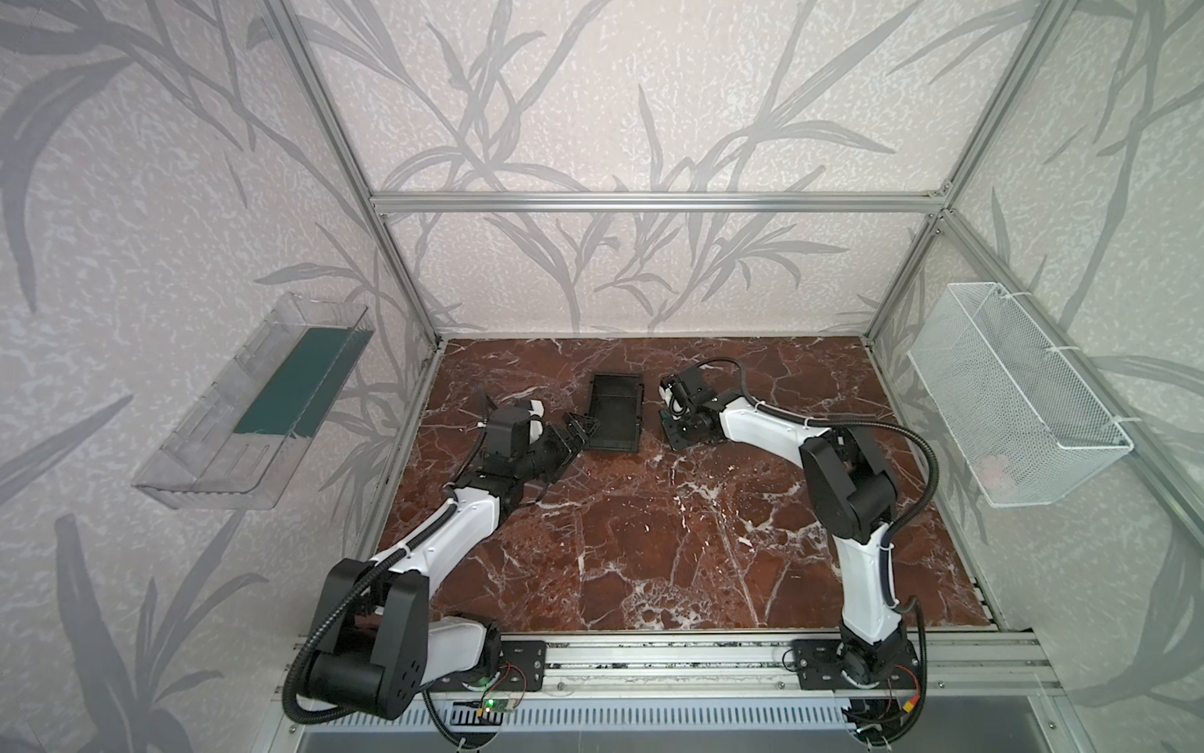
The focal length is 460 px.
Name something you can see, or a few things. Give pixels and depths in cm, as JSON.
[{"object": "black rectangular plastic bin", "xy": [594, 430], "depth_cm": 81.7}]
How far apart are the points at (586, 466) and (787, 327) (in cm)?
68.3
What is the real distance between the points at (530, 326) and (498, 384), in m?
0.208
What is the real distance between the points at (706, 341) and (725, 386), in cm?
15.5
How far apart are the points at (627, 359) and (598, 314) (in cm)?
14.7
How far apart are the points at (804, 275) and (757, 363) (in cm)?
24.5
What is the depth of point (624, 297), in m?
1.189
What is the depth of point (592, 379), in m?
1.049
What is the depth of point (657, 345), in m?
1.219
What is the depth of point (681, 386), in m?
0.827
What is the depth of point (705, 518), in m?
0.919
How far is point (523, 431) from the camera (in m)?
0.693
